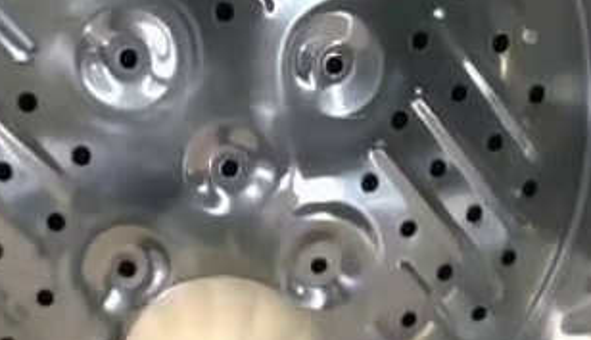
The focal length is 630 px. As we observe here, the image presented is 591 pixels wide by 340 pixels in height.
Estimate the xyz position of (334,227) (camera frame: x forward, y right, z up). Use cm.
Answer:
(23.3, 1.3, -2.1)

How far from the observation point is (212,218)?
22.0 cm

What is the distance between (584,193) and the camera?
252mm

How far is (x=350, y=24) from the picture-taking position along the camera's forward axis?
224 mm

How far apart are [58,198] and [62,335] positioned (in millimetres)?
49

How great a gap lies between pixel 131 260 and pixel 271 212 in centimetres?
5.3

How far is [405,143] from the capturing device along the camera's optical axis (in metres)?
0.237

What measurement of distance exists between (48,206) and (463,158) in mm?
150

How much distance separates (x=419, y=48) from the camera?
233 mm

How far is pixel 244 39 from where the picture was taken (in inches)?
8.41

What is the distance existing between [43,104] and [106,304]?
0.072 meters

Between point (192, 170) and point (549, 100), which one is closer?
point (192, 170)

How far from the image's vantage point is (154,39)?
0.205 meters

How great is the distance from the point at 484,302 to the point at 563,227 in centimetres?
4.0

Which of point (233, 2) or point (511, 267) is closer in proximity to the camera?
point (233, 2)

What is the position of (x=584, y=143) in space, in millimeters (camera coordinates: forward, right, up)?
(253, 105, 9)

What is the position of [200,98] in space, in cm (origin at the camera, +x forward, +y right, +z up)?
(21.2, -3.2, 2.4)

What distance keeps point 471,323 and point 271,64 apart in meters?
0.126

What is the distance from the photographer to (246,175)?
0.221m

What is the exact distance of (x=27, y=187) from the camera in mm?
199

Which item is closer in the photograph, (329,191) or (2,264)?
(2,264)
